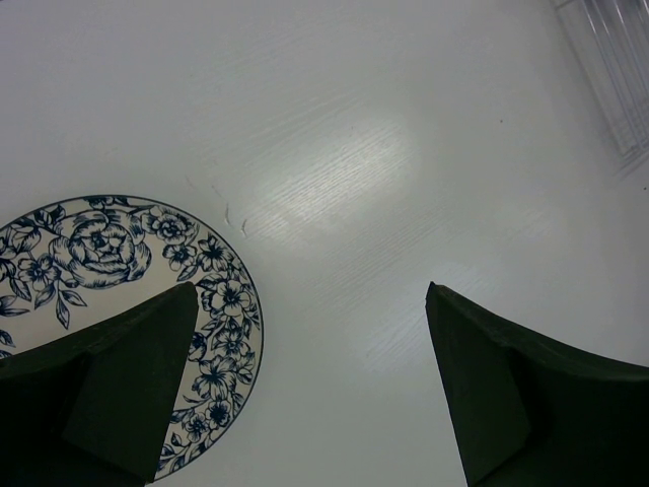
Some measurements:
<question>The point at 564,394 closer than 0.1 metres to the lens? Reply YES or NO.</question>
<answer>YES.</answer>
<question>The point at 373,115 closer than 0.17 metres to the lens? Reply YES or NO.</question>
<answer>NO.</answer>
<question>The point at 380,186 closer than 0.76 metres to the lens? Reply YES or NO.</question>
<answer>YES.</answer>
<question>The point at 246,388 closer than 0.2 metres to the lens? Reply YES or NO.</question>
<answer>NO.</answer>
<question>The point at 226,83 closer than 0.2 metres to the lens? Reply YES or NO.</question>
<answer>NO.</answer>
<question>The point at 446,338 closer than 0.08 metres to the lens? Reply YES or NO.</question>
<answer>NO.</answer>
